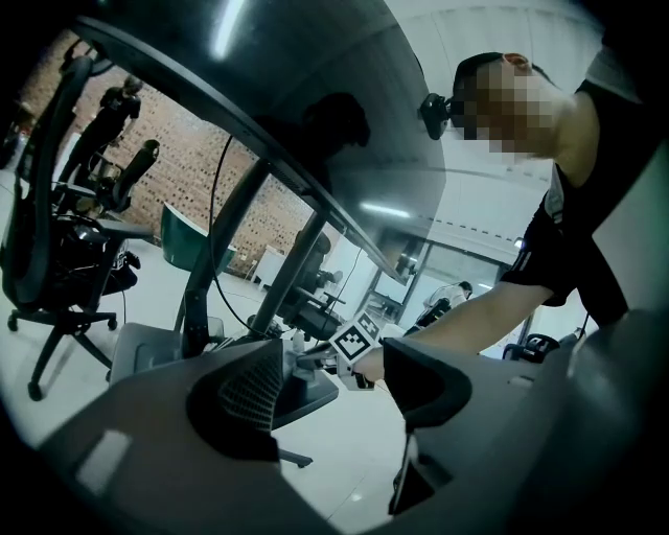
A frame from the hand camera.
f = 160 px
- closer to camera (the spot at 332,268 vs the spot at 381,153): The spot at 381,153.
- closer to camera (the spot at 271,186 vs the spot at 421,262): The spot at 271,186.
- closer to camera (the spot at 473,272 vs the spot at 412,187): The spot at 412,187.
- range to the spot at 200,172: 1.77m.
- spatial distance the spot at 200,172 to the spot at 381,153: 2.85m.
